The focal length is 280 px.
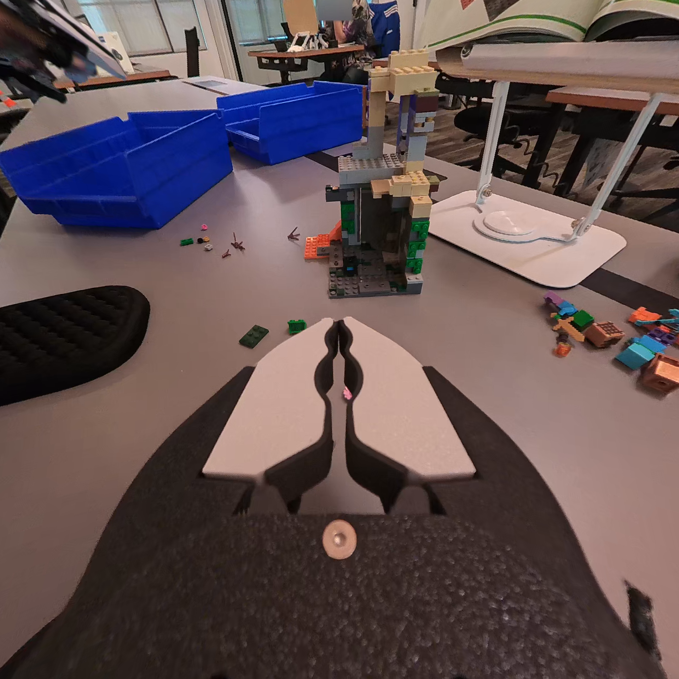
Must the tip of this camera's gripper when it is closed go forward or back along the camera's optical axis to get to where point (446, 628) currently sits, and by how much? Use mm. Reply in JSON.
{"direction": "back", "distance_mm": 104}

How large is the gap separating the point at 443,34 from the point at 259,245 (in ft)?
1.031

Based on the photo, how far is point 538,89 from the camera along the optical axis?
131.2 cm

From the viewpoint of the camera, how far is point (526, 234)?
0.354m

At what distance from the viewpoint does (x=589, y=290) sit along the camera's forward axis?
29.0cm

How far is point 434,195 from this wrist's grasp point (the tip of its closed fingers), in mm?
432

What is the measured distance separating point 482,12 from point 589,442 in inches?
15.55

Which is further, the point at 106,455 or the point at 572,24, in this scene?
the point at 572,24

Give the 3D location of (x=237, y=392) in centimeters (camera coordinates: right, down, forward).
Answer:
(-3.1, 1.6, 8.6)

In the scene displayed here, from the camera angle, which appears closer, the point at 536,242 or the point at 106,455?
the point at 106,455

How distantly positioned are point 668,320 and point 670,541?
0.173 metres

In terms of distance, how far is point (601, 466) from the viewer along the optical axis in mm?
177

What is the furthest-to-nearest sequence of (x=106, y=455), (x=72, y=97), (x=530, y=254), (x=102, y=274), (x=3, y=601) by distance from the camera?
1. (x=72, y=97)
2. (x=102, y=274)
3. (x=530, y=254)
4. (x=106, y=455)
5. (x=3, y=601)

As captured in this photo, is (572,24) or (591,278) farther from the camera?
(591,278)

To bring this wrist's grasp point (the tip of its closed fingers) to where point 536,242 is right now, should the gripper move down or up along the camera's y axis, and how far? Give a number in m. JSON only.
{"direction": "up", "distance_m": 0.111}

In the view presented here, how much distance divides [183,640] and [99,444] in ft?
0.746

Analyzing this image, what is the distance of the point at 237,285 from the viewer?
32.9 cm

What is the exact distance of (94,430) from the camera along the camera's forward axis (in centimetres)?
21.3

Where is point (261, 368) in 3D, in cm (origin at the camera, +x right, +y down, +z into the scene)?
(-2.6, 1.0, 9.5)

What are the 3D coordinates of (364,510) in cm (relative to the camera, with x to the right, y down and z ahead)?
(1.5, 10.1, 16.8)

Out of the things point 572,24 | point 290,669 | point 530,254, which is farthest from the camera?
point 530,254

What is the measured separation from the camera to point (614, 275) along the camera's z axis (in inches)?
11.94

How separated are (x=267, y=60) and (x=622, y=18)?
415.5 cm

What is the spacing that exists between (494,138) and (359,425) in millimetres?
444

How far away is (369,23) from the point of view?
3.022 m

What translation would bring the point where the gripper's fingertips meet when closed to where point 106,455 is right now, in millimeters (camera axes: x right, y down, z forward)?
(-164, 90, 56)

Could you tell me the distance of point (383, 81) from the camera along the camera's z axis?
251mm
